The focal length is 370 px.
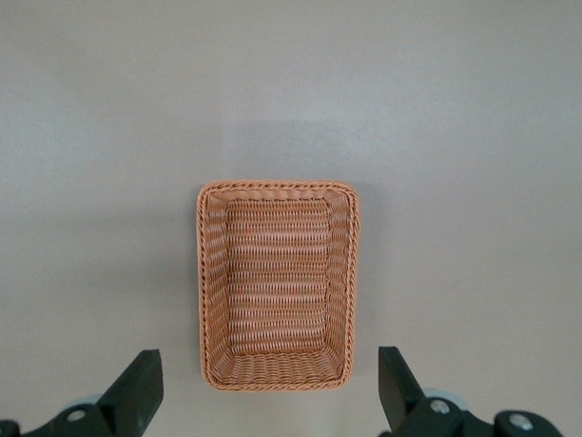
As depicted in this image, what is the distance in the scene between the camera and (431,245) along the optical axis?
2.033ft

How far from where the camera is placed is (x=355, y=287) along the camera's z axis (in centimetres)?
57.1

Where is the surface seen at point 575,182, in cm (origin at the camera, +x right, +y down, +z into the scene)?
(47.9, -6.1, 60.8)

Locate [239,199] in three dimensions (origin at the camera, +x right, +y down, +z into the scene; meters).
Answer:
(-0.084, -0.031, 0.597)

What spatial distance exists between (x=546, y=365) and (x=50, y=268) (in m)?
0.883

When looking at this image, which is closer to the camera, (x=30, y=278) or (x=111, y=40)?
(x=111, y=40)

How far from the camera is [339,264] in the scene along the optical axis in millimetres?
589

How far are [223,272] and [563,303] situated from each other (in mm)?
597

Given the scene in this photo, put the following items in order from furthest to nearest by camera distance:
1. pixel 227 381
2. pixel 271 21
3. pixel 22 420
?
pixel 22 420, pixel 227 381, pixel 271 21

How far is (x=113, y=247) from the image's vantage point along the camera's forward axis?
1.995 ft

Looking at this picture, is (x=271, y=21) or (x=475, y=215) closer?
(x=271, y=21)

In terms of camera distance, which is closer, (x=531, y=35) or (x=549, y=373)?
(x=531, y=35)

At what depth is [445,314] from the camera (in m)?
0.638

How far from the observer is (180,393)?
64.6 cm

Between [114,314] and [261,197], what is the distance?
0.321m

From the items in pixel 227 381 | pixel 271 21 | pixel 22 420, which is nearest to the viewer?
pixel 271 21

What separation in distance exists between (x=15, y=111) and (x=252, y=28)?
0.392 meters

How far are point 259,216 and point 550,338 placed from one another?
563 mm

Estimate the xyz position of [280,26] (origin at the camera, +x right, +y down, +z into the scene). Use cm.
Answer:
(-1.7, -29.6, 56.5)

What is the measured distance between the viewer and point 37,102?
57.5 centimetres

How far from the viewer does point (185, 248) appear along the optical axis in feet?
2.003

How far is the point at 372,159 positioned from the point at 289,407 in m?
0.459

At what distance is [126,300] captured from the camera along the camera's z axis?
620 mm
